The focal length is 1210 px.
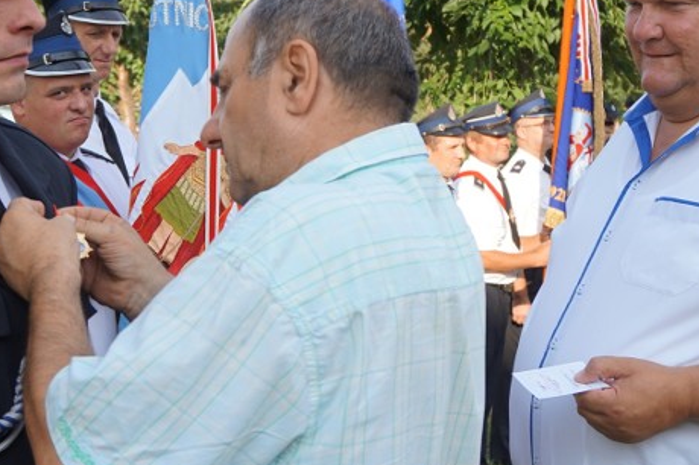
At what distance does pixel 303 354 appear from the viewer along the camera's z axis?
154 centimetres

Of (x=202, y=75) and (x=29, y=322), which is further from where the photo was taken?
(x=202, y=75)

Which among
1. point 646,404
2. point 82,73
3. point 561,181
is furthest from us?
point 561,181

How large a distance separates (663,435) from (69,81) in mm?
2714

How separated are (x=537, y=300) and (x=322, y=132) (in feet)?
4.64

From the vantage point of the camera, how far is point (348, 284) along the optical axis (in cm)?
158

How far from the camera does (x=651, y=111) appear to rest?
2902 millimetres

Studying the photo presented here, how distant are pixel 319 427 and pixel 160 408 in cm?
21

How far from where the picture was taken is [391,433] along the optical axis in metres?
1.65

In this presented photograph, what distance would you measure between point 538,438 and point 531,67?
913 centimetres

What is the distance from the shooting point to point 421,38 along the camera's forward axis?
39.6 ft

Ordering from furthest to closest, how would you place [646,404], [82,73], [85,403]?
[82,73], [646,404], [85,403]

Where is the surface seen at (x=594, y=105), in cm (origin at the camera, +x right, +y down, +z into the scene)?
(146, -76, 730)

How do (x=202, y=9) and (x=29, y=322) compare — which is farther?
(x=202, y=9)

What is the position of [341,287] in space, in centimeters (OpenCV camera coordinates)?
(-1, 7, 157)

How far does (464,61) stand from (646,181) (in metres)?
8.96

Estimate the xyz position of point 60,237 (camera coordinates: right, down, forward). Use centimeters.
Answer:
(-44, 1, 184)

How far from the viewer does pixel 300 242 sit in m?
1.57

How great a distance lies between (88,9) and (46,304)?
149 inches

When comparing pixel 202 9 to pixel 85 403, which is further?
pixel 202 9

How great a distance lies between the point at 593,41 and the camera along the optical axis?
7.26 metres

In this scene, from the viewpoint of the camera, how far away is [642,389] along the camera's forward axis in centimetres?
238

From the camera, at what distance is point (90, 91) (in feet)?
14.9
